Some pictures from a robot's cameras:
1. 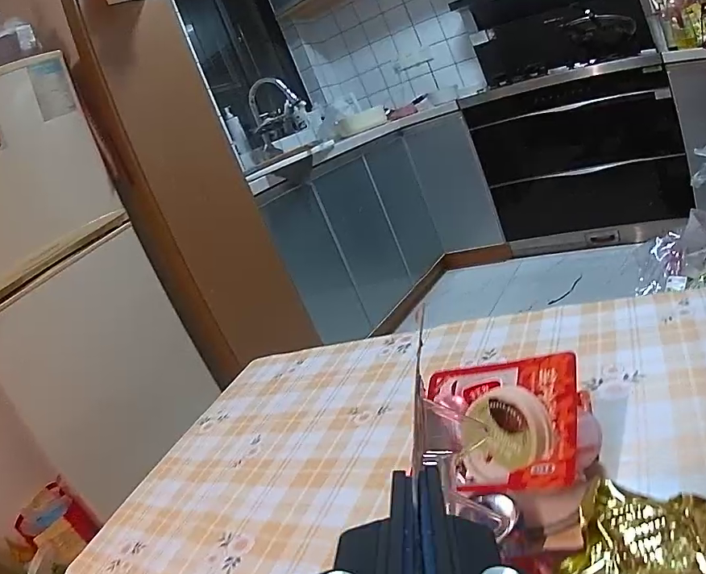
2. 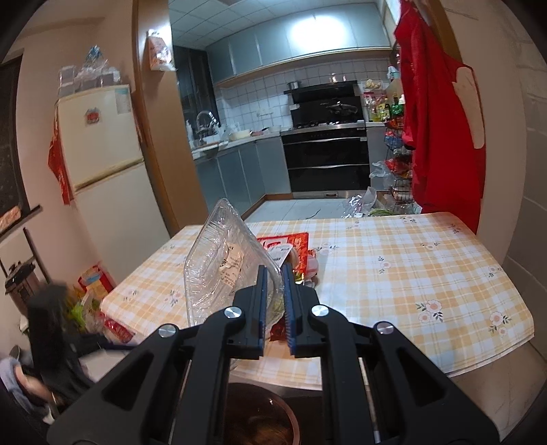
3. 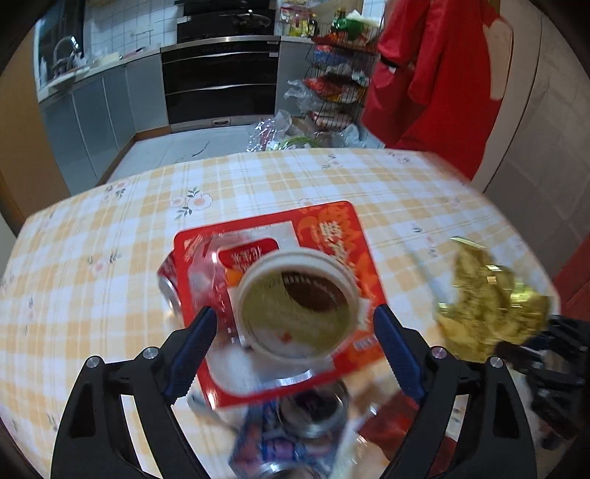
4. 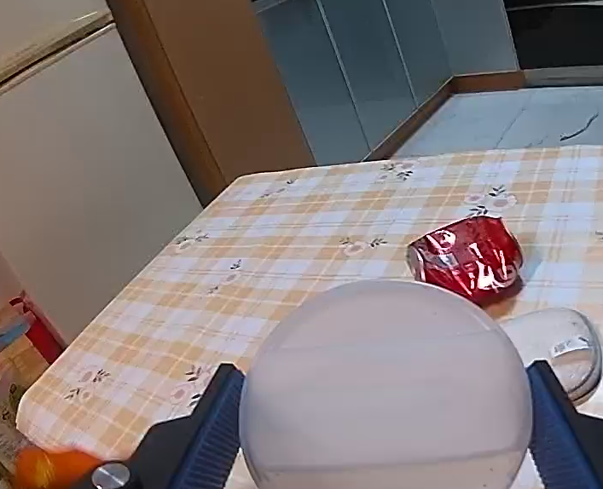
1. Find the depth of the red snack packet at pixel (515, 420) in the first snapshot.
36 centimeters
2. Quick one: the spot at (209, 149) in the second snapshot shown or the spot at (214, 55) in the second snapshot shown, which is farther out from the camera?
the spot at (214, 55) in the second snapshot shown
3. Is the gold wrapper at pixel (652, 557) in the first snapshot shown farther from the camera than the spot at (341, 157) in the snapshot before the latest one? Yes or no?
no
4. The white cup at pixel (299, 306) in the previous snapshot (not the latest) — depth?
14 centimeters
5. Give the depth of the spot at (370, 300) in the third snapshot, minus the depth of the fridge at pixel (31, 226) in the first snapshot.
-78 centimeters
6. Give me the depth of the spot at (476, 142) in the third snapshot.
44 centimeters
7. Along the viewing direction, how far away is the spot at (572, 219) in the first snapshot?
205 centimeters
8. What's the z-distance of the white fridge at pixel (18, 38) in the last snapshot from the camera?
91 centimeters
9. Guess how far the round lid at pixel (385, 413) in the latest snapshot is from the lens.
11 centimeters
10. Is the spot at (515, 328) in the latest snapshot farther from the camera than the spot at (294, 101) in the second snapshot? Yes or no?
no
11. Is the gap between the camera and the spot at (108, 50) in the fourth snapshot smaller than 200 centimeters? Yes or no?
yes
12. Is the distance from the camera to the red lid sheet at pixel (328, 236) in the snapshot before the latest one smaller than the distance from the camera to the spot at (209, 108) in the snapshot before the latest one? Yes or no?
yes
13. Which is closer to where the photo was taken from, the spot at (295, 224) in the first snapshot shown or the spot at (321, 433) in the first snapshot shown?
the spot at (321, 433) in the first snapshot shown
